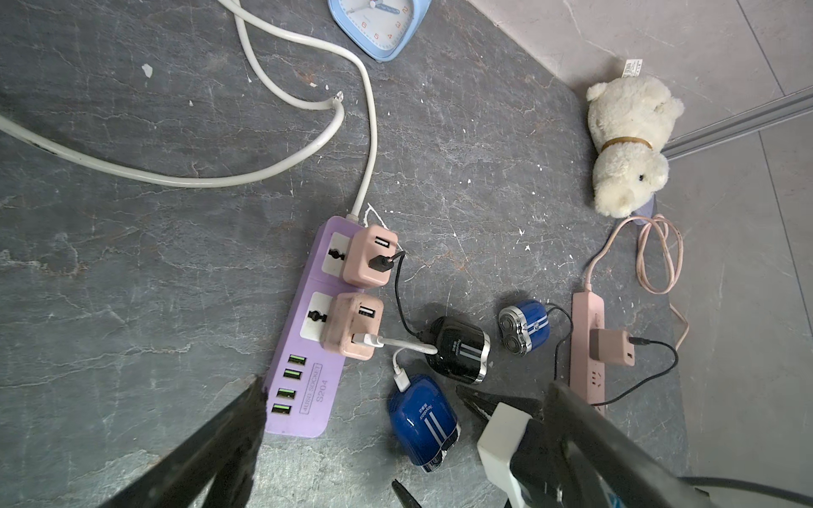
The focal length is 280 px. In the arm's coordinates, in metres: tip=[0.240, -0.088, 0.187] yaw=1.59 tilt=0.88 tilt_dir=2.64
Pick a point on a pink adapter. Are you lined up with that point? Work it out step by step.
Pink adapter: at (349, 325)
Going straight down, the gripper lands at: (307, 360)
Offset right in the image ≈ 0.014 m
Offset up in the image ≈ 0.024 m
Image right, in the arm's axes = (cos(yaw), sin(yaw)) = (cos(1.59), sin(1.59)) = (-0.019, 1.000)
Image up, in the arm's axes = (-sin(yaw), cos(yaw)) = (-1.000, -0.019)
Move = offset right * image right + offset up * image up = 0.014 * (-0.019, 1.000) + 0.024 * (-1.000, -0.019) = (-0.024, 0.014) m
New position = tip + move = (0.240, -0.088) + (-0.024, 0.014) = (0.216, -0.074) m
Distance to move = sqrt((-0.024)^2 + 0.014^2) = 0.028 m
Lined up (within 0.02 m)? 0.028 >= 0.02, so no
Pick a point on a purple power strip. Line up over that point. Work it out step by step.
Purple power strip: at (307, 382)
Going straight down, the gripper lands at: (307, 360)
Offset right in the image ≈ 0.001 m
Offset up in the image ≈ -0.015 m
Image right, in the arm's axes = (cos(yaw), sin(yaw)) = (cos(1.59), sin(1.59)) = (-0.019, 1.000)
Image up, in the arm's axes = (-sin(yaw), cos(yaw)) = (-1.000, -0.019)
Move = offset right * image right + offset up * image up = 0.001 * (-0.019, 1.000) + (-0.015) * (-1.000, -0.019) = (0.015, 0.001) m
New position = tip + move = (0.240, -0.088) + (0.015, 0.001) = (0.255, -0.087) m
Distance to move = sqrt(0.015^2 + 0.001^2) = 0.015 m
Already lined up (within 0.02 m)? 0.015 < 0.02, so yes
